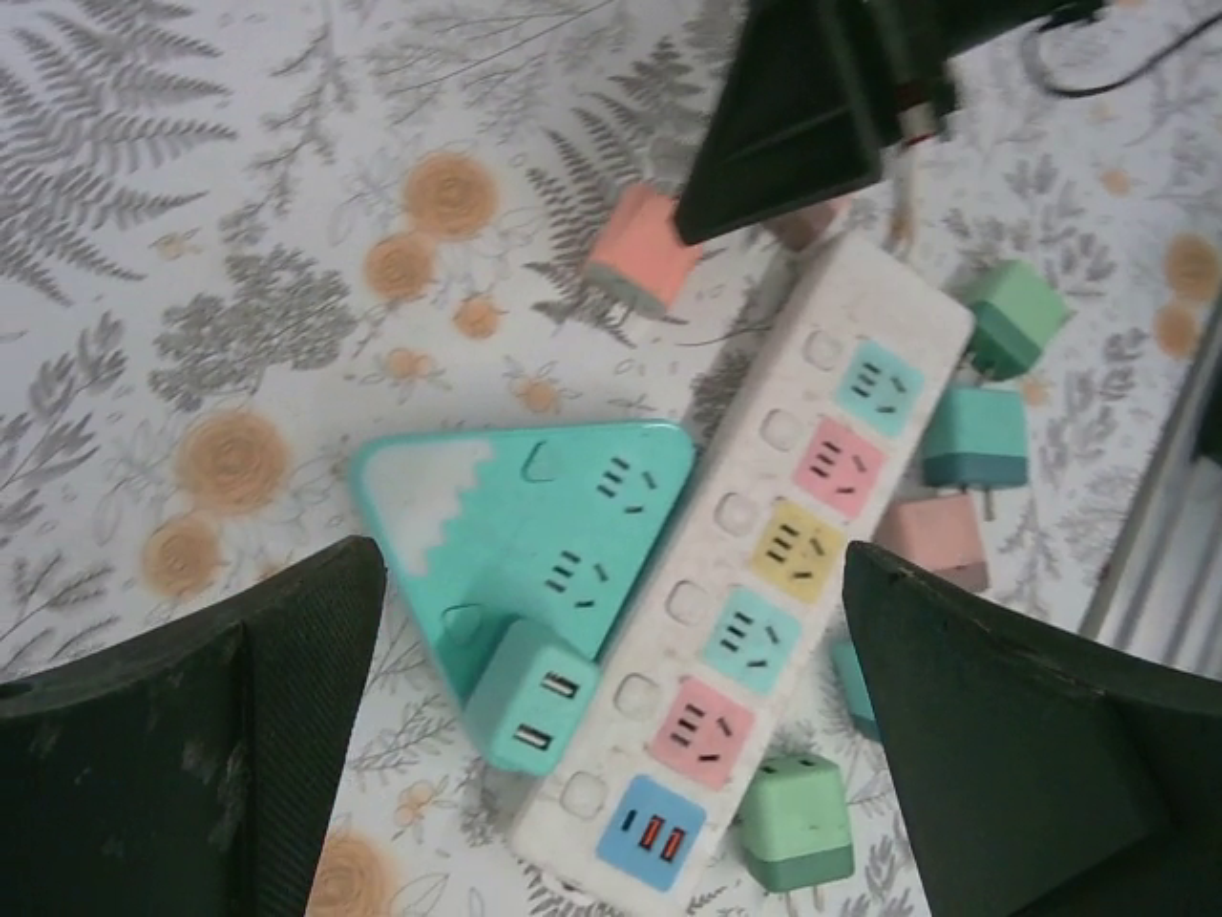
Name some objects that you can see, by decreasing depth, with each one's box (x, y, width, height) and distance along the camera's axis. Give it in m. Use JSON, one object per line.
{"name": "teal block", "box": [964, 262, 105, 118], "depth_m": 0.357}
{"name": "teal block", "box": [920, 386, 109, 103], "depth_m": 0.344}
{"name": "pink block", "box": [873, 495, 116, 97], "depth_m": 0.334}
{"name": "teal block", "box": [834, 340, 90, 97], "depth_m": 0.332}
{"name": "pink block", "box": [794, 418, 92, 102], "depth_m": 0.323}
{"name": "teal block", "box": [703, 586, 99, 109], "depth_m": 0.306}
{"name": "green block", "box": [739, 755, 113, 109], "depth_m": 0.306}
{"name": "green block", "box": [745, 844, 110, 50], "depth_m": 0.304}
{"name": "white rectangular board", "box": [510, 235, 464, 682], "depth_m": 0.301}
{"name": "pink block", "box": [649, 678, 105, 113], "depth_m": 0.297}
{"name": "teal triangular board", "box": [349, 422, 346, 283], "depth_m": 0.276}
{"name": "teal block", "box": [462, 619, 138, 159], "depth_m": 0.236}

